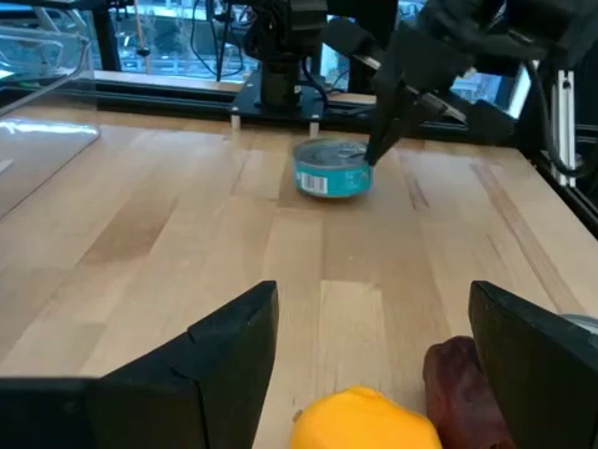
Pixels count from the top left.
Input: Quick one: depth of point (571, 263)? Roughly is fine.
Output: 373 millimetres
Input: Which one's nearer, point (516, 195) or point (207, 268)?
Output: point (207, 268)
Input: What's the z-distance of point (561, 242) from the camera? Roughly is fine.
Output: 401 millimetres
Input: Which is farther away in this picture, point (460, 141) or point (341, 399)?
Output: point (460, 141)
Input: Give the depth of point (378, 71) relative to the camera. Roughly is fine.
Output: 346 millimetres
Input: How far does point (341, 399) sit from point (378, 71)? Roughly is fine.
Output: 267 millimetres
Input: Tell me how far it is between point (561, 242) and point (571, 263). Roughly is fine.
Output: 36 millimetres
